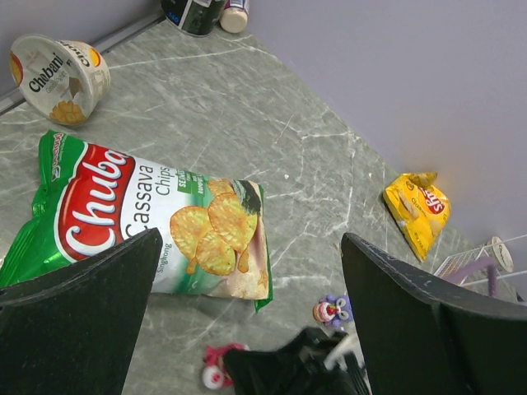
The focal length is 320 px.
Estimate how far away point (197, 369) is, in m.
0.348
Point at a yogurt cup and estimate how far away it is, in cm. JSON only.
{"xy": [59, 76], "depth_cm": 34.0}
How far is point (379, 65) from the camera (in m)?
0.645
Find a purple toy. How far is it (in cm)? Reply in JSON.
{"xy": [333, 311], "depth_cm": 45.1}
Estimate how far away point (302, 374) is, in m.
0.229
